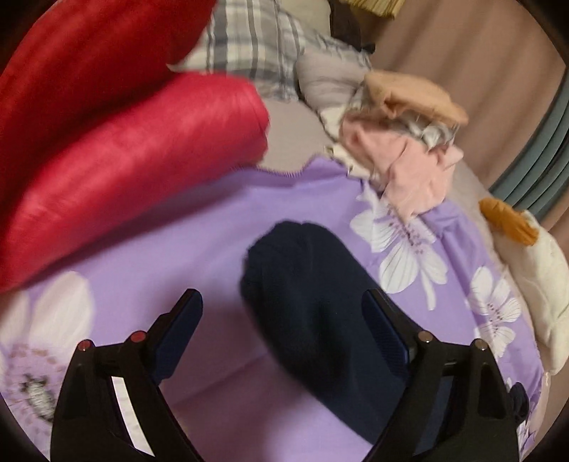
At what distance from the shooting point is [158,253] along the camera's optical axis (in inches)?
6.35

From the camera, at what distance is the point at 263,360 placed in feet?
0.468

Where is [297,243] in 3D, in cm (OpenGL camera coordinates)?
(0.9, -0.7, -15.8)

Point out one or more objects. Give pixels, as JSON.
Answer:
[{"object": "white plush toy", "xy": [533, 284]}, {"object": "dark navy garment", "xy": [320, 302]}]

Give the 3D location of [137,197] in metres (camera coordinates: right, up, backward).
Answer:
(-0.096, 0.023, -0.118)

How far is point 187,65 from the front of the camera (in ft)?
0.873

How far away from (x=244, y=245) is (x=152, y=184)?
3.95 inches

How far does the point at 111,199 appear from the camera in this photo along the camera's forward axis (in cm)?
10.3

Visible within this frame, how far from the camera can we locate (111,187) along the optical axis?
0.099m

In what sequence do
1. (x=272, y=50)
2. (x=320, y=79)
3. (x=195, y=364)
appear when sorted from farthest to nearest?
(x=320, y=79) > (x=272, y=50) > (x=195, y=364)

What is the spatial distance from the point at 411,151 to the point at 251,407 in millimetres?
376

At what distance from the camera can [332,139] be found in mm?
402

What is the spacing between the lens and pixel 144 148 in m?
0.106

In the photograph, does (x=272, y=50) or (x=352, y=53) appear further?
(x=352, y=53)

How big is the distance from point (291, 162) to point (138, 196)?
0.229m

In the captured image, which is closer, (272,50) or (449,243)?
(449,243)

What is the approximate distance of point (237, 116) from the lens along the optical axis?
132mm

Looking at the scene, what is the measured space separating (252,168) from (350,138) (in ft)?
0.742
